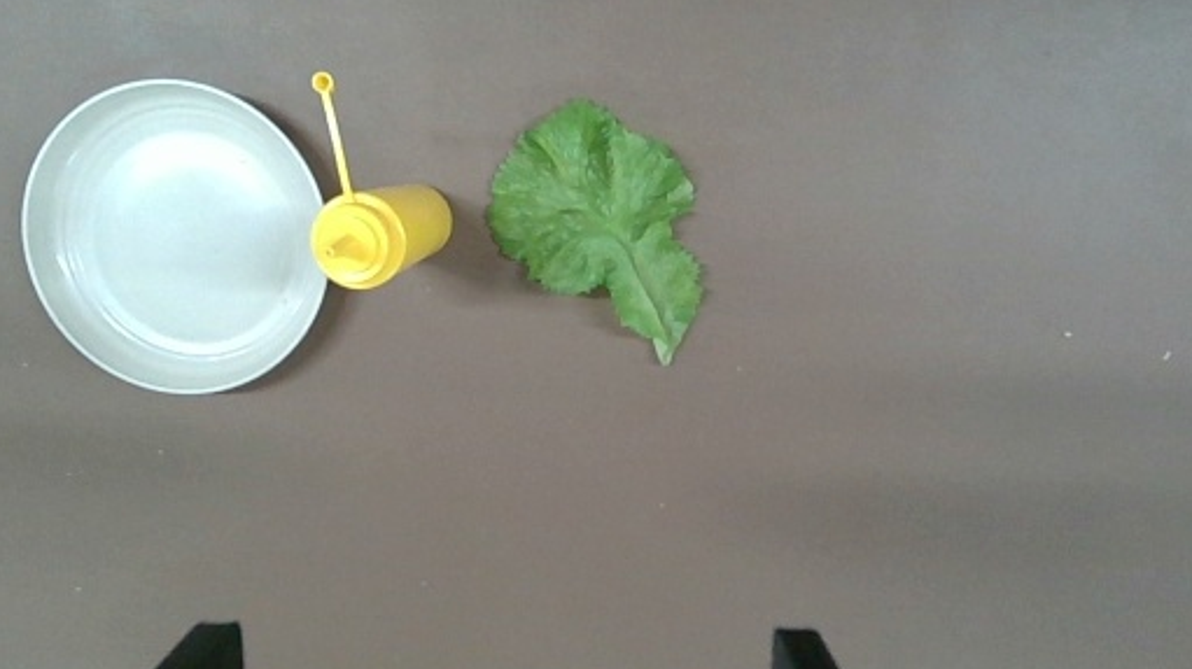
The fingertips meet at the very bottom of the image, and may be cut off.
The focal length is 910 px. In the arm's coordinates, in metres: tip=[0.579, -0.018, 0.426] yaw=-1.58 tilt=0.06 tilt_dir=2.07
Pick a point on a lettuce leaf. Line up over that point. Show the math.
Lettuce leaf: pixel (598, 217)
Spot straight below the gripper: (587, 316)
Gap right in the image ~ 0.007 m
Gap up in the image ~ 0.064 m
Image right, in the arm's axes = (cos(yaw), sin(yaw)) = (cos(-1.58), sin(-1.58)) = (-0.009, -1.000)
Image up, in the arm's axes = (-sin(yaw), cos(yaw)) = (1.000, -0.009)
Move = gap right * image right + gap up * image up = 0.007 * (-0.009, -1.000) + 0.064 * (1.000, -0.009) = (0.064, -0.008) m
Goal = tip + move = (0.579, -0.018) + (0.064, -0.008) = (0.643, -0.026) m
Distance to move = sqrt(0.064**2 + (-0.008)**2) = 0.064 m
Already lined up (within 0.02 m)? 0.064 >= 0.02, so no
